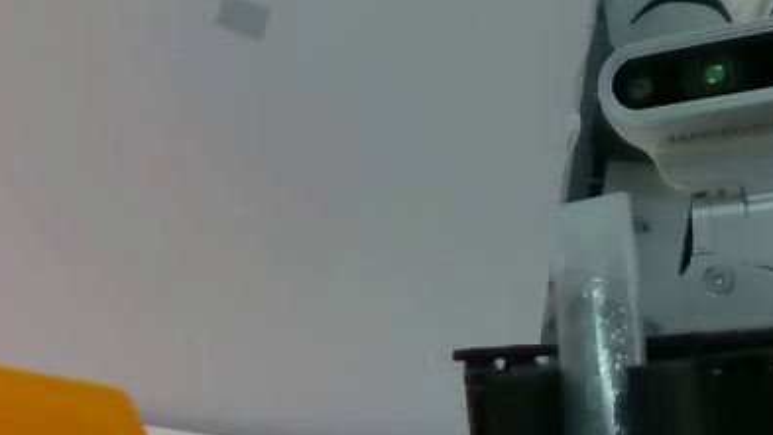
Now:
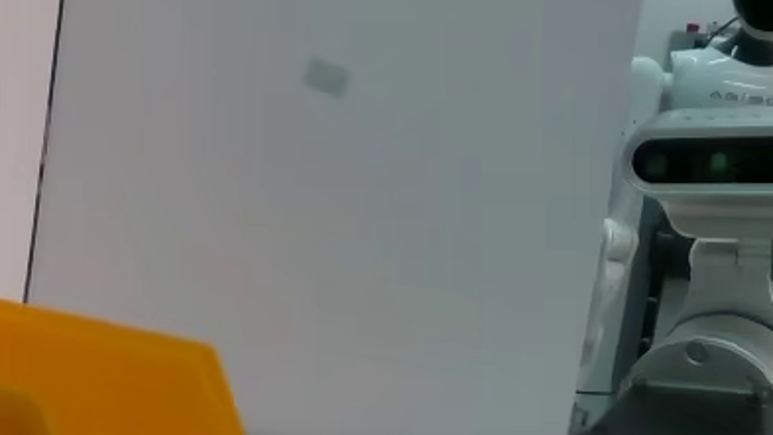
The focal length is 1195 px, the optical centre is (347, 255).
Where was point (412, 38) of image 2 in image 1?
out of view
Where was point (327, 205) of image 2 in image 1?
[254, 164]
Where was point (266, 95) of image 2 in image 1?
[176, 41]
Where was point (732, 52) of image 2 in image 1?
out of view
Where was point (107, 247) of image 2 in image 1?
[8, 220]
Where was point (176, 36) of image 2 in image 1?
out of view
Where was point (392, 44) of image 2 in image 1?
out of view
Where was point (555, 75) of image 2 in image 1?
[504, 6]
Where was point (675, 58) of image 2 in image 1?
out of view
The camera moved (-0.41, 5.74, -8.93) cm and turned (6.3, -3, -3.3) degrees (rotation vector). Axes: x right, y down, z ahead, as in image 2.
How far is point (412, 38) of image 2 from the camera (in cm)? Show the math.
In image 1: out of view, so can't triangulate
Depth ≈ 80.6 cm
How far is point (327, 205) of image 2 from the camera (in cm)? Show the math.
In image 1: (254, 164)
Lens distortion: small
Corrected for the turn = (254, 164) rotated by (-6.3, 3, 3.3) degrees = (319, 292)
Parallax in y = 292 − 205 = 87 px
Pixels from centre = 292 − 255 = 37 px
Depth = (focal length × move down − pixels from centre × move ahead) / parallax = (1195 × 5.74 − 37 × (-8.93)) / 87 = (6859.3 − (-330.41)) / 87 = 7189.71 / 87 = 82.6 cm
